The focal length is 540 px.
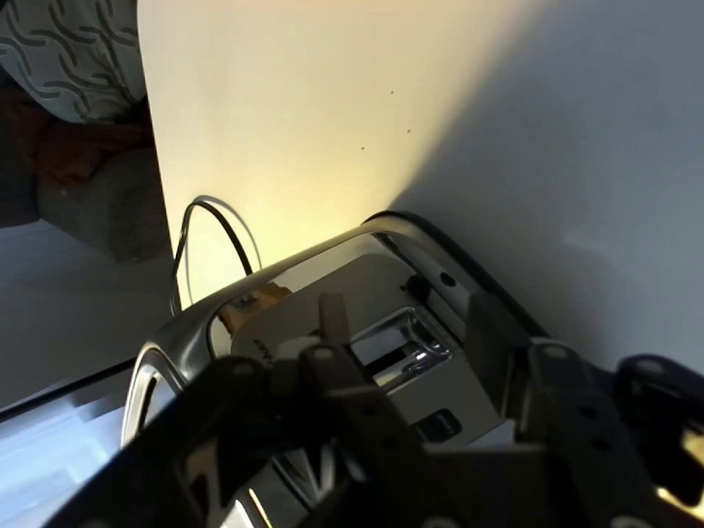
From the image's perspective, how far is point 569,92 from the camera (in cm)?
26.2

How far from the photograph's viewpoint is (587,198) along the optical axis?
0.883 feet

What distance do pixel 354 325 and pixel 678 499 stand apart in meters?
0.167

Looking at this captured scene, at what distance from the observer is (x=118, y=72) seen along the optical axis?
1286 millimetres

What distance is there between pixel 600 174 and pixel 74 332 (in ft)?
6.438

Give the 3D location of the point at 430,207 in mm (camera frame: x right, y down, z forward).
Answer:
(49, -35, 341)

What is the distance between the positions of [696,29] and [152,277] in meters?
1.987

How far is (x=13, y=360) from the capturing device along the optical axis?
1724 millimetres

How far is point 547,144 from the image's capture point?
276 millimetres

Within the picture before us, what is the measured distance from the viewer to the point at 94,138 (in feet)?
4.138

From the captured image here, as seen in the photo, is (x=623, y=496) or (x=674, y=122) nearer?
(x=623, y=496)

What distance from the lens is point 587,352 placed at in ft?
0.959

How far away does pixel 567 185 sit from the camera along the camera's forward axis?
0.275 metres

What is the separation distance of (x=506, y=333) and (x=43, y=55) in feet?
4.730

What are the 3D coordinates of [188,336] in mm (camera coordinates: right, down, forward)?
(-75, 33, 243)

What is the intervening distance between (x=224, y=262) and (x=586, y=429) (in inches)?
19.74

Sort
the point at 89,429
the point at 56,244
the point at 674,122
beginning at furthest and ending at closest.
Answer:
the point at 56,244 > the point at 89,429 > the point at 674,122

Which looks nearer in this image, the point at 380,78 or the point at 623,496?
the point at 623,496

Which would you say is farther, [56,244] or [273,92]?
[56,244]

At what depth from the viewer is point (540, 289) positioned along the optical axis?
0.302 metres

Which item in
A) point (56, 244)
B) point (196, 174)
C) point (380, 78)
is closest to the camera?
point (380, 78)

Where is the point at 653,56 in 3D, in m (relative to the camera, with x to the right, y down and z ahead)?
(0.124, -0.086, 0.233)

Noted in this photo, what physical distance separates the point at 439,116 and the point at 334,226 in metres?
0.129
